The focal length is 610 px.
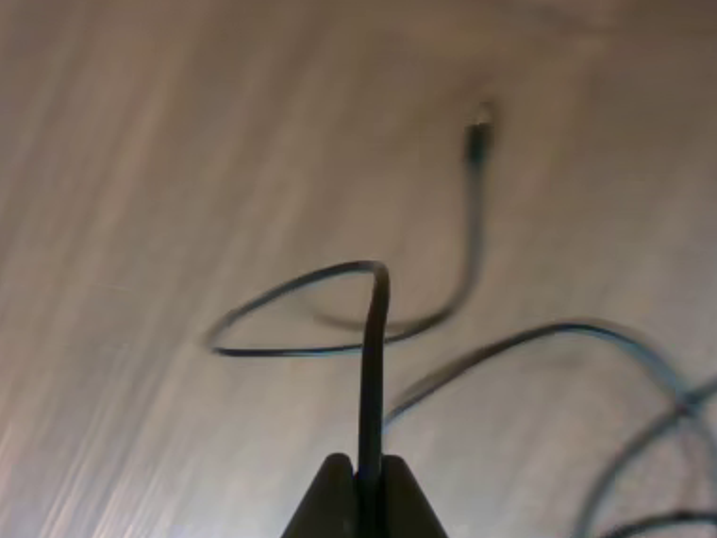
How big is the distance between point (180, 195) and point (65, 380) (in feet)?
0.385

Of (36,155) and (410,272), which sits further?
(36,155)

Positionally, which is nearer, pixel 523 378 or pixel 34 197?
pixel 523 378

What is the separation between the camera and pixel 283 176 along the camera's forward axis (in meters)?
0.299

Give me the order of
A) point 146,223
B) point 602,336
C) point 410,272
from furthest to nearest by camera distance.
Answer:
point 146,223
point 410,272
point 602,336

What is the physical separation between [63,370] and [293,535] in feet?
0.990

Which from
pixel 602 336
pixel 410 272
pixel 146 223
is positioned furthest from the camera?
pixel 146 223

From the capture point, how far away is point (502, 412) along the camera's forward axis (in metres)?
0.270

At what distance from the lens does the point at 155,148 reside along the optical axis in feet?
1.043

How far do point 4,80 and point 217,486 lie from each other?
253mm

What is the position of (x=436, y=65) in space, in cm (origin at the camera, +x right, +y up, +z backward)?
(3.7, 9.5, -28.2)

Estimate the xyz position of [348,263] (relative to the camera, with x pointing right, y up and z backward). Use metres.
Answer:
(-0.005, 0.003, -0.290)

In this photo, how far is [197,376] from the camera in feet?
1.010

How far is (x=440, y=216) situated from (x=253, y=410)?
13.0 centimetres

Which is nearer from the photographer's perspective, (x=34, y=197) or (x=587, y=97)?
(x=587, y=97)

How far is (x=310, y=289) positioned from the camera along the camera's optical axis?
0.294m

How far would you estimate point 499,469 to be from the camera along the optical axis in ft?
0.885

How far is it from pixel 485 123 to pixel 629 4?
7.9 centimetres

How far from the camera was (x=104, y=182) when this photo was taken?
325 mm

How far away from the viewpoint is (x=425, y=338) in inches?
11.02

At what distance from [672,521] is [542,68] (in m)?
0.201

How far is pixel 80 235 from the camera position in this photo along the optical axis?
32.8cm

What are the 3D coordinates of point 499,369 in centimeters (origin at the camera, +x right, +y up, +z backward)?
(6.2, -4.4, -27.1)
